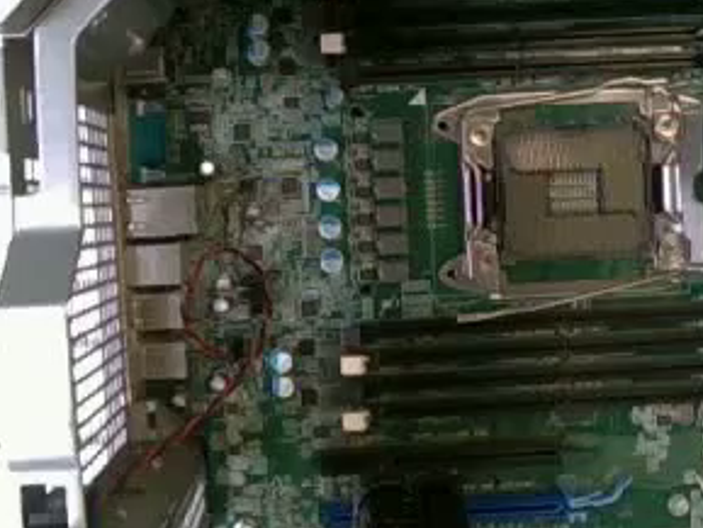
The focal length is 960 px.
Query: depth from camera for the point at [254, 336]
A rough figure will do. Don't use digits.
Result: thirty-six centimetres
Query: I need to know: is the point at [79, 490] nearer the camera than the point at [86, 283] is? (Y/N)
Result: Y
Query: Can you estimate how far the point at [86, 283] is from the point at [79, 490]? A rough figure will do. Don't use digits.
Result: eight centimetres
